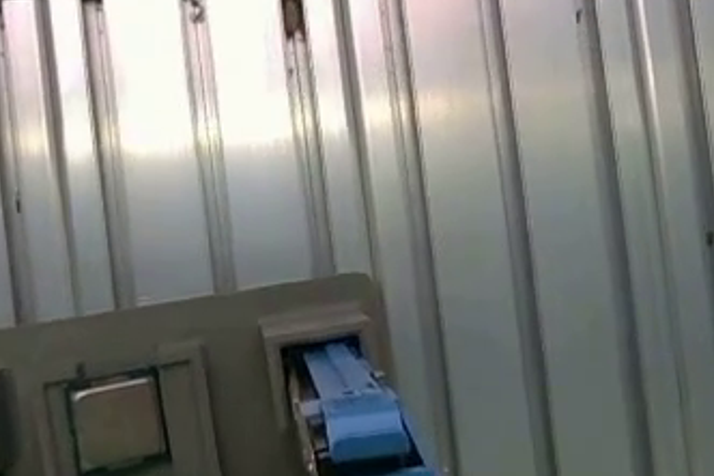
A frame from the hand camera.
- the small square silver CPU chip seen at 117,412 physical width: 33 millimetres
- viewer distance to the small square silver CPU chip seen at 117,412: 320 millimetres
